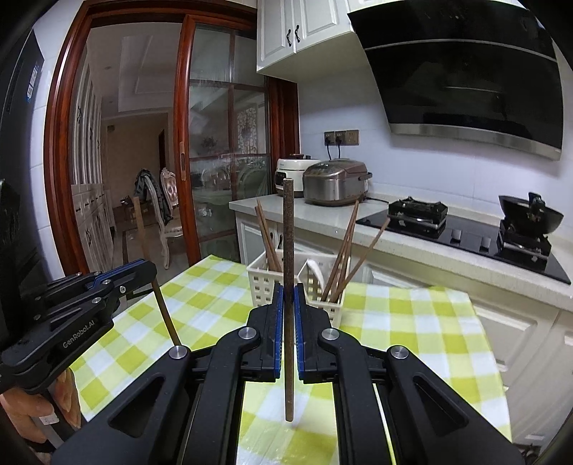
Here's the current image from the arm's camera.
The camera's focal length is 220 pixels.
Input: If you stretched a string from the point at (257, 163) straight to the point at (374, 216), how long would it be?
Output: It's about 1009 mm.
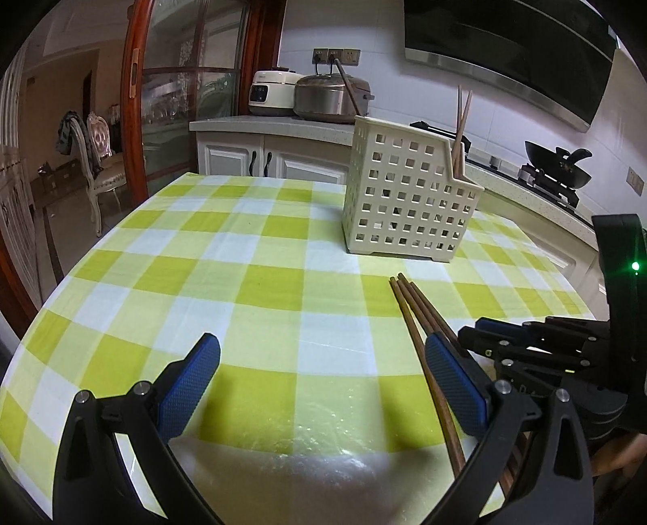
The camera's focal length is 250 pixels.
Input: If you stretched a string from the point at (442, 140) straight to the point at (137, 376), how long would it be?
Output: It's about 326 mm.
